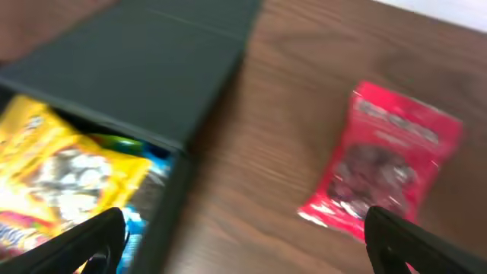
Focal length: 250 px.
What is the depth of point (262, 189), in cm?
27.9
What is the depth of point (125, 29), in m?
0.303
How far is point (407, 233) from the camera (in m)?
0.072
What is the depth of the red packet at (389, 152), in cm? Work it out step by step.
Real span: about 16.3 cm
Edge pixels: (352, 234), (414, 99)
Apparent span = sqrt((414 - 352)^2 + (234 - 99)^2) = 149 px
Distance from the camera = focal length * real span / apparent span = 250 * 16.3 / 149 = 27.3 cm
